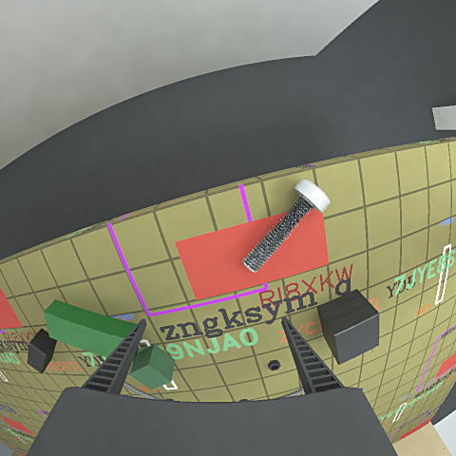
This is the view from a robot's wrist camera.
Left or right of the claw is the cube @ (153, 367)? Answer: Left
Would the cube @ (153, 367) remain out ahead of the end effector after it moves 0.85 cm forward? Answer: Yep
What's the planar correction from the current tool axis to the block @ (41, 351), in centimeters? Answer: Left: 21.5 cm and down: 8.2 cm
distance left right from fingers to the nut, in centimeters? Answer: Right: 6.7 cm
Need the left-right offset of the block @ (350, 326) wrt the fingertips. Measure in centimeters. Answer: Right: 12.3 cm
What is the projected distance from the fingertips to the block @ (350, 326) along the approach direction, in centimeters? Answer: 0.6 cm
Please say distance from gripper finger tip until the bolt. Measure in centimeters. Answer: 9.7 cm
